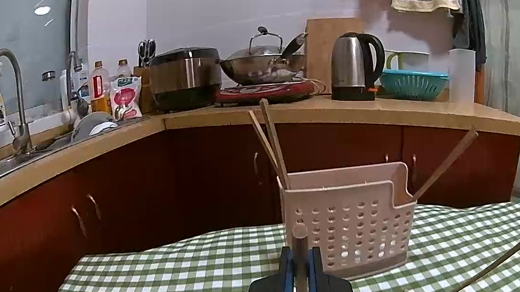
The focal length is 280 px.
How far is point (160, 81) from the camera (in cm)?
86.6
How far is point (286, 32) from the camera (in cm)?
114.9
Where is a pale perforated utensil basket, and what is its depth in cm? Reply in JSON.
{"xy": [355, 212], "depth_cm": 33.9}
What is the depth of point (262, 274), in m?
0.400
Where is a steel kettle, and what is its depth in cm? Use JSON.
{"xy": [355, 72], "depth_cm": 83.2}
